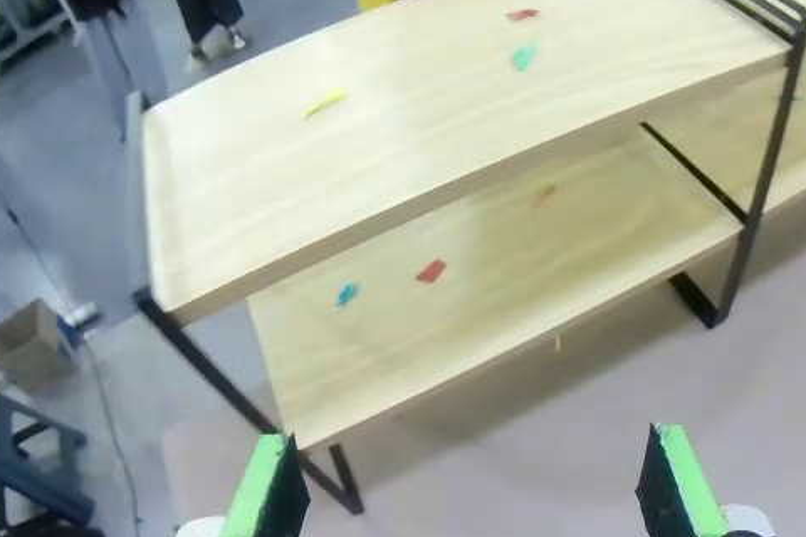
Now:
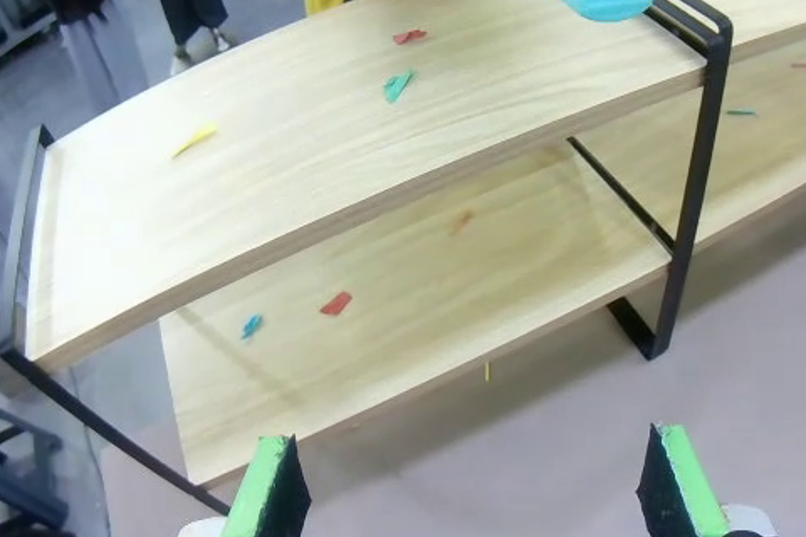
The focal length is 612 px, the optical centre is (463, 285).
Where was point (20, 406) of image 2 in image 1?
[42, 403]
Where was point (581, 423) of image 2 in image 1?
[651, 389]
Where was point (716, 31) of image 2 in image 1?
[797, 18]
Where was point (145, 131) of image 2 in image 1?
[261, 96]
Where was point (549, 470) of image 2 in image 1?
[624, 433]
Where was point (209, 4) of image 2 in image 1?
[224, 1]
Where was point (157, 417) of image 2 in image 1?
[185, 410]
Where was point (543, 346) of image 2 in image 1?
[609, 318]
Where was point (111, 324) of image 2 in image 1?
[260, 273]
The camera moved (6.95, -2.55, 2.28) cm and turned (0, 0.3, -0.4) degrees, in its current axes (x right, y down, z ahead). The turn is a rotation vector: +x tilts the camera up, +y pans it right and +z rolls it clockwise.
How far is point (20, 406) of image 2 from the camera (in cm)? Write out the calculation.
Match in image 1: (42, 403)
Lens distortion: too large to triangulate
Depth by eye ≈ 163.9 cm
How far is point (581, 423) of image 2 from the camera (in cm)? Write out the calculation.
Match in image 1: (651, 389)
Lens distortion: too large to triangulate
Depth by eye ≈ 55.2 cm
